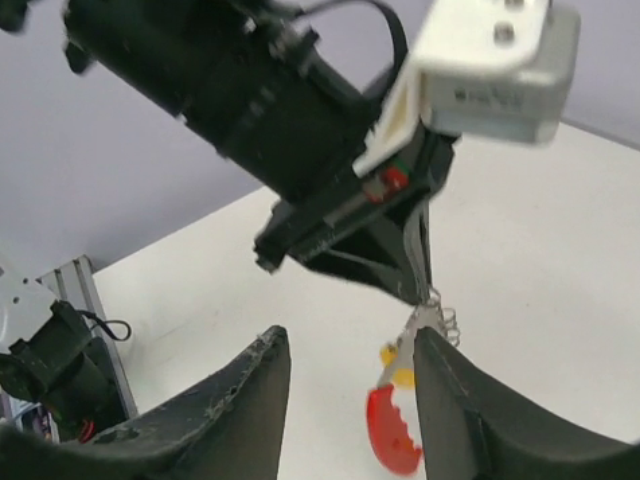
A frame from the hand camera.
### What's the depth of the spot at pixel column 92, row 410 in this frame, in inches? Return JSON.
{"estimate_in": 21.8}

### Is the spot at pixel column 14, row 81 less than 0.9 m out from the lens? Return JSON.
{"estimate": true}

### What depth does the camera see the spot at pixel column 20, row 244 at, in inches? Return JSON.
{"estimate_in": 30.7}

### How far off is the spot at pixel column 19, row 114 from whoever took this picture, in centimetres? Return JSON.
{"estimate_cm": 70.7}

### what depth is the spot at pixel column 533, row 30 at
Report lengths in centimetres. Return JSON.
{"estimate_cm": 14.5}

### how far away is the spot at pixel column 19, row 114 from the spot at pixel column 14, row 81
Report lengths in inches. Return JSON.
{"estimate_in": 1.6}

